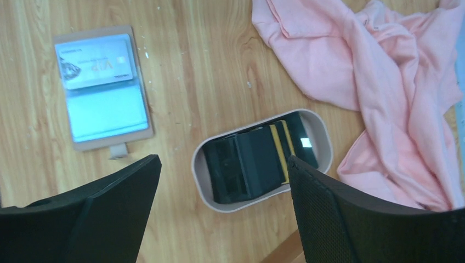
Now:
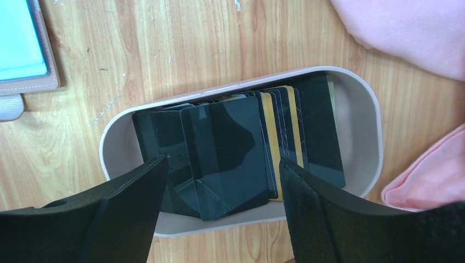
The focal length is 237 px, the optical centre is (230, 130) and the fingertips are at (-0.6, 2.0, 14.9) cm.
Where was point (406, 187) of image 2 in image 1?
[347, 166]
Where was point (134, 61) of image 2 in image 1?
[196, 117]
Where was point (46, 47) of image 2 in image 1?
[147, 113]
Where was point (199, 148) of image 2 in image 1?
[245, 157]
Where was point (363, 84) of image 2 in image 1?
[317, 116]
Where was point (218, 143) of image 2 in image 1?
[254, 154]
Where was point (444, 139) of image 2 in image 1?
[358, 139]
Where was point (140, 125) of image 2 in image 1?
[207, 149]
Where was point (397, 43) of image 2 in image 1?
[325, 96]
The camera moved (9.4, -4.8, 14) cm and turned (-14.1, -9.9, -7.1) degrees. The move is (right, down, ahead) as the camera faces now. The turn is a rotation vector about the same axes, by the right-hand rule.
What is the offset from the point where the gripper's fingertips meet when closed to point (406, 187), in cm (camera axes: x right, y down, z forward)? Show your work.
In image 1: (347, 166)
Lens distortion: small
Corrected for the turn = (347, 166) rotated by (14.1, 9.9, 7.1) degrees = (399, 126)
Disparity in y = 126 - 187 = -61 px
Pixels from centre = 126 - 130 = -4 px
Depth = (focal length · move down - pixels from centre · move ahead) / disparity = (237 · (-4.8) - (-4) · 14) / (-61) = (-1137.6 - (-56)) / (-61) = -1081.6 / (-61) = 17.7 cm
Right of the camera ≈ 13.3 cm
Down from the camera ≈ 4.3 cm
From the fingertips = (right, down, depth) - fingertips = (13.3, 4.3, 17.7) - (-0.6, 2.0, 14.9) = (13.9, 2.3, 2.8) cm
Between the fingers? no
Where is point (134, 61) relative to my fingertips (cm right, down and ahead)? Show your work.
In image 1: (196, 117)
Lens distortion: small
Corrected for the turn = (196, 117) rotated by (14.1, 9.9, 7.1) degrees = (242, 55)
Disparity in x = 242 - 134 = 108 px
Pixels from centre = 242 - 230 = 12 px
Depth = (focal length · move right - pixels from centre · move ahead) / disparity = (237 · 9.4 - 12 · 14) / 108 = (2227.8 - 168) / 108 = 2059.8 / 108 = 19.1 cm
Right of the camera = (x - centre x) · depth / focal length = (134 - 230) · 19.1 / 237 = -7.7 cm
Down from the camera = (y - centre y) · depth / focal length = (61 - 130) · 19.1 / 237 = -5.6 cm
From the fingertips = (right, down, depth) - fingertips = (-7.7, -5.6, 19.1) - (-0.6, 2.0, 14.9) = (-7.1, -7.6, 4.2) cm
Between the fingers? no
